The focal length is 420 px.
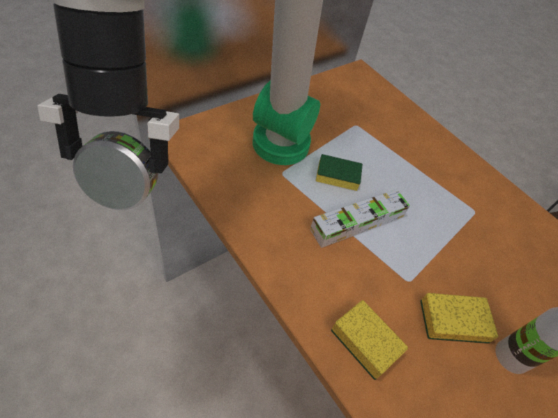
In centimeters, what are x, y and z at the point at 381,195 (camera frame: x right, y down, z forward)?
(21.1, -2.8, 86.1)

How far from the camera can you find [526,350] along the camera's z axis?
0.662 metres

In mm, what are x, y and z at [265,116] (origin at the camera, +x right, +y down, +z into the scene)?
(-28, -191, 868)

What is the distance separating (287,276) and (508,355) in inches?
15.53

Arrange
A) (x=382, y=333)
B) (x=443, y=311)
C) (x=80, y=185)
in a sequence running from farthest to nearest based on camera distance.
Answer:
(x=443, y=311), (x=382, y=333), (x=80, y=185)

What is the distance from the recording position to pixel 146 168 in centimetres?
44.8

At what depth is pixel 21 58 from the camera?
2257mm

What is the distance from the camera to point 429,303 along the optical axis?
0.739 meters

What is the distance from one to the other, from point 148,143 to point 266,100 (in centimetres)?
34.3

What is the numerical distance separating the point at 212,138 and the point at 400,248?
0.480m

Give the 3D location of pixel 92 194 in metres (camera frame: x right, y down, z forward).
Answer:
(-0.207, -0.016, 0.466)

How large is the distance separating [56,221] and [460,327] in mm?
1548

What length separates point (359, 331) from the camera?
0.683 meters

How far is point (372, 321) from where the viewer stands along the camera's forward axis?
0.697 m

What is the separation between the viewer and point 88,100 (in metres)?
0.386

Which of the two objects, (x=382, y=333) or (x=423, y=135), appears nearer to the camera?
(x=382, y=333)

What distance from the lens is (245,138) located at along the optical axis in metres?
0.975

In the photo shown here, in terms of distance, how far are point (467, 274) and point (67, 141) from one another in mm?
734

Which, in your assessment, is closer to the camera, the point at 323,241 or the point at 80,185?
the point at 80,185

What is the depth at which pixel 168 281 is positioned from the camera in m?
1.585

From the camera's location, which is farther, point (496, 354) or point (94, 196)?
point (496, 354)

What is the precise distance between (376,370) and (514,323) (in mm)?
308

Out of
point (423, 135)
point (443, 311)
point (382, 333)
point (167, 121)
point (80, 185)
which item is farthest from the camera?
point (423, 135)
